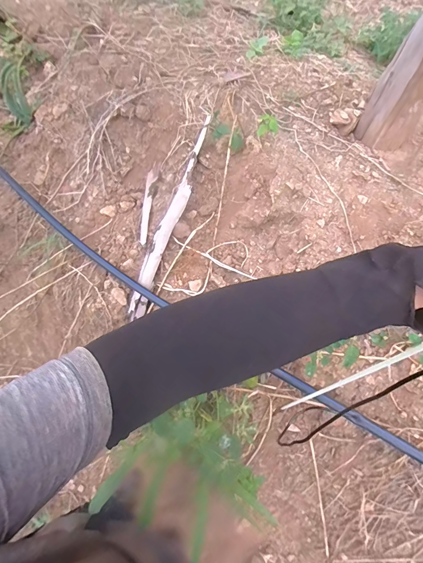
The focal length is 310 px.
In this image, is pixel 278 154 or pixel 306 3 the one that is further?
pixel 306 3

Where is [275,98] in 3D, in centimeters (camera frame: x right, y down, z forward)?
(23.0, -66.3, 112.2)

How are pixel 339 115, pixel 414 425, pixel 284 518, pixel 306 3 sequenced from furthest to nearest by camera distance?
pixel 306 3 → pixel 339 115 → pixel 284 518 → pixel 414 425

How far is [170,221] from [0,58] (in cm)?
118.2

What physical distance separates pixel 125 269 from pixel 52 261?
0.346 meters

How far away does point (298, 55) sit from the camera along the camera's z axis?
1290mm

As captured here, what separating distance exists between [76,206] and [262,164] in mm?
691

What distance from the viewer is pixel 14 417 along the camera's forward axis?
18.3cm

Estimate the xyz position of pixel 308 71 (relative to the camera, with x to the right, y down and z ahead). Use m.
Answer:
(0.381, -0.825, 1.219)

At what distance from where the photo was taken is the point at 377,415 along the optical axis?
32.58 inches

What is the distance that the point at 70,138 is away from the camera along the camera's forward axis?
112.9 centimetres

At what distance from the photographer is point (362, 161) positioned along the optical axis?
38.90 inches

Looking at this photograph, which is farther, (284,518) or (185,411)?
(284,518)

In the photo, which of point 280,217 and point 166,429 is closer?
point 166,429

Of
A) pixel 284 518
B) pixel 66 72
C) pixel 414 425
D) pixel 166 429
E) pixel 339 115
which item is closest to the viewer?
pixel 166 429

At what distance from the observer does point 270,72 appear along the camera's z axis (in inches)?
47.40

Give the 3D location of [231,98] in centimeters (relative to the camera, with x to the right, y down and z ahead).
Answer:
(7.0, -65.0, 110.0)

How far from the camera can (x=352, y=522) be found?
0.866 metres

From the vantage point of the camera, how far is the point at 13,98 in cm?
126.2

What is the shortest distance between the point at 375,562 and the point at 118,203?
1.312m

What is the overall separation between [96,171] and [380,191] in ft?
3.074

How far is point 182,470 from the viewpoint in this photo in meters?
0.794

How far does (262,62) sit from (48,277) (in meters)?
1.184
